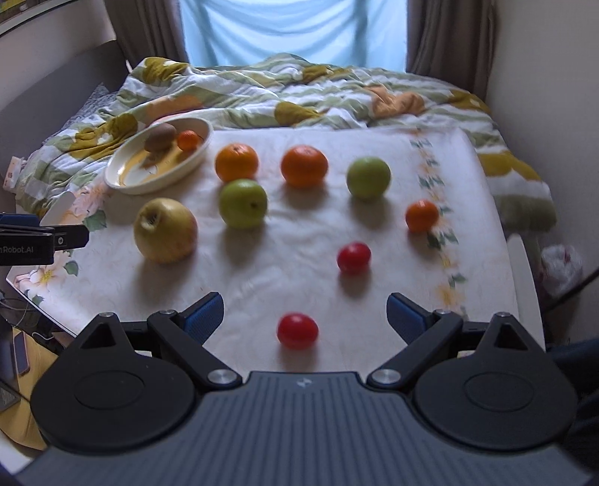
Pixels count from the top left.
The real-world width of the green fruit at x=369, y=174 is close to 50 mm.
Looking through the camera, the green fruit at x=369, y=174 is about 296 mm away.
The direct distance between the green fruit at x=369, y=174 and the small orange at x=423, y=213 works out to 73 mm.
